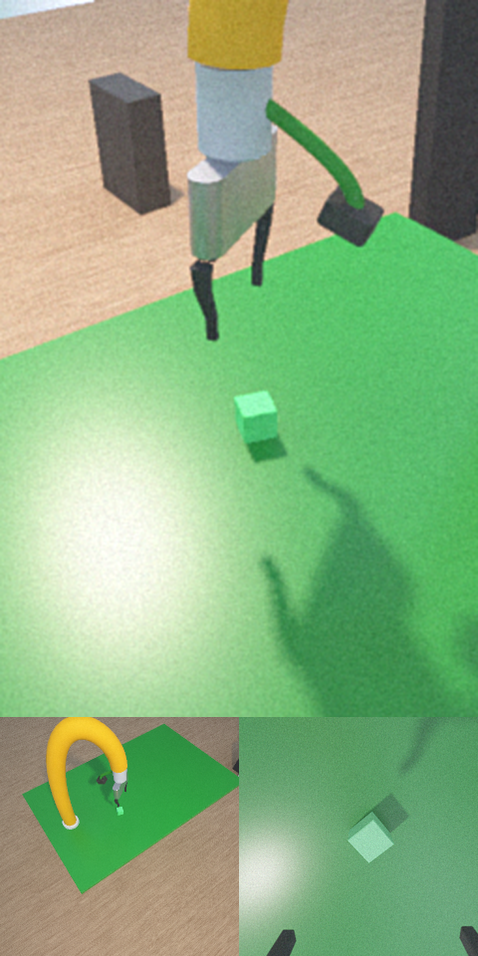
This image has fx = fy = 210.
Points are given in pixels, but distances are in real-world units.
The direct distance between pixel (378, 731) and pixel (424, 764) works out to 0.054 m.
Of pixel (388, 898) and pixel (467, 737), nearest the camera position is pixel (467, 737).
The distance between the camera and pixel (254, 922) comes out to 0.280 m.
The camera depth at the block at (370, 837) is 0.202 m.
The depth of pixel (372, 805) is 0.224 m.
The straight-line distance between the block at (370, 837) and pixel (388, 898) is 0.103 m.
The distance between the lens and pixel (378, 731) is 0.200 m.
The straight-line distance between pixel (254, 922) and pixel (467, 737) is 0.326 m.
